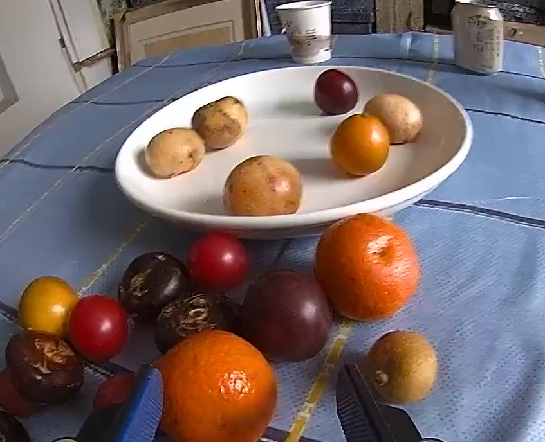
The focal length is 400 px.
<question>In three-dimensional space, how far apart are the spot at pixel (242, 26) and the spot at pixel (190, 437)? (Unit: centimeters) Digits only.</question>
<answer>139.9</answer>
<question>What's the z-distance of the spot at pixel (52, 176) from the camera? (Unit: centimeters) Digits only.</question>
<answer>37.7</answer>
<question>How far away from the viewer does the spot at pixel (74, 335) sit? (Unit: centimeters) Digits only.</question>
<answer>16.9</answer>
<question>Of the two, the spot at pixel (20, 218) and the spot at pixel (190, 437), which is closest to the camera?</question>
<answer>spot at pixel (190, 437)</answer>
